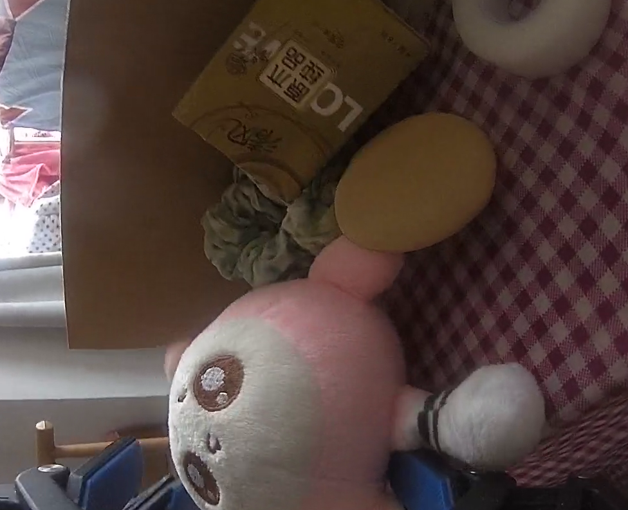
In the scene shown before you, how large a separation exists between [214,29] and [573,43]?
128mm

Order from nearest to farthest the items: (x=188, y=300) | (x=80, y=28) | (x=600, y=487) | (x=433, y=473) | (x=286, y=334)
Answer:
(x=600, y=487) → (x=433, y=473) → (x=286, y=334) → (x=80, y=28) → (x=188, y=300)

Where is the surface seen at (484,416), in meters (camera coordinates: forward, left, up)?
(0.091, -0.036, -0.032)

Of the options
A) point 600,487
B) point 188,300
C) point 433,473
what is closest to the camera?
point 600,487

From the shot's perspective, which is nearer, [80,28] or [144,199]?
[80,28]

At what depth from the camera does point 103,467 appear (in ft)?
0.32

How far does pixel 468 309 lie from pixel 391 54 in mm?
85

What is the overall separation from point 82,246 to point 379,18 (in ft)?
0.61

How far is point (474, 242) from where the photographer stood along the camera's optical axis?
0.456ft

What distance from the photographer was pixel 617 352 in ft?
0.31

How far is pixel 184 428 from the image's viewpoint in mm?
122

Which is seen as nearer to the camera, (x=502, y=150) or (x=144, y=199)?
(x=502, y=150)

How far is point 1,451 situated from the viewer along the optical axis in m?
1.18

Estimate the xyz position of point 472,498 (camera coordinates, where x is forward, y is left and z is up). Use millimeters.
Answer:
(77, -30, -43)

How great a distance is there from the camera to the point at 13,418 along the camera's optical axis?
1.11m

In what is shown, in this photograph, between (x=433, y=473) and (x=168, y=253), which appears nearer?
(x=433, y=473)

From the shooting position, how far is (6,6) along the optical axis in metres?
1.36

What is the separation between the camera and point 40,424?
733mm

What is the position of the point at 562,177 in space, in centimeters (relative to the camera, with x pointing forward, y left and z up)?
(11.0, -6.3, 2.2)

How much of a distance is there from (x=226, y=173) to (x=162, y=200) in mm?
34

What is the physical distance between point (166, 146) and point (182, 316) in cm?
14.0

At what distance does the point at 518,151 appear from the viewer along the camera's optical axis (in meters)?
0.12

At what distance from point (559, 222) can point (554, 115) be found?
0.091 ft
